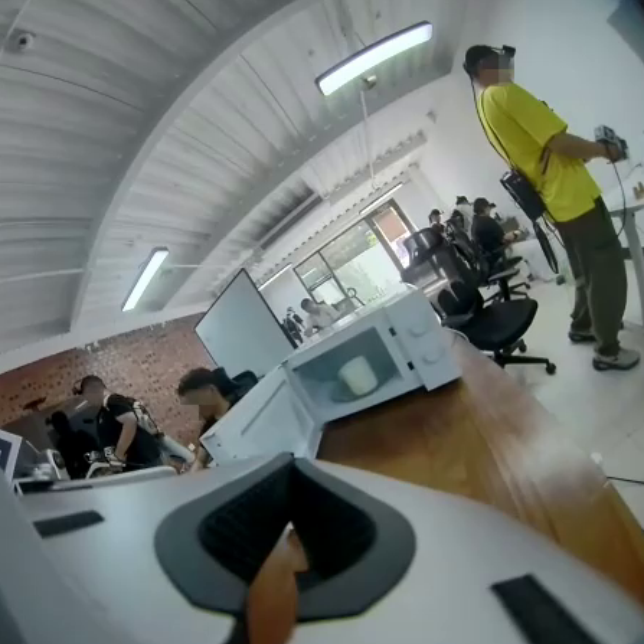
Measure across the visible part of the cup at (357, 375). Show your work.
Actual span ≈ 10.7 cm
Edge pixels: (348, 362), (368, 392)
Apparent span = √((368 - 348)² + (392 - 362)²) = 36 px
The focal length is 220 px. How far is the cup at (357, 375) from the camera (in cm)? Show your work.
Distance from the camera = focal length · actual span / apparent span = 220 · 10.7 / 36 = 65.4 cm
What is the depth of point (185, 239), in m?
2.797
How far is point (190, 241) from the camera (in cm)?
291.7
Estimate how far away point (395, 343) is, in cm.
52.7
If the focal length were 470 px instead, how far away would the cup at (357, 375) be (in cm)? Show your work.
Distance from the camera = focal length · actual span / apparent span = 470 · 10.7 / 36 = 139.7 cm
